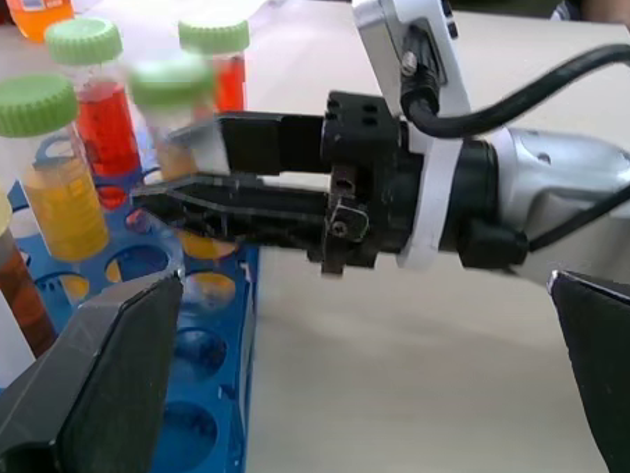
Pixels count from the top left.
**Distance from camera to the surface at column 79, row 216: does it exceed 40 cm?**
no

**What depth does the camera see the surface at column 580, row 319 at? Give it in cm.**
9.3 cm

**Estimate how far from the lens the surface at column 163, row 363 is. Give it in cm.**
9.0 cm

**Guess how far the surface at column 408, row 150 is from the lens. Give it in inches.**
8.0 in

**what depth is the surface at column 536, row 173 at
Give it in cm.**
20.1 cm

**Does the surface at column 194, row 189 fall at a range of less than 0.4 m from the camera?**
yes

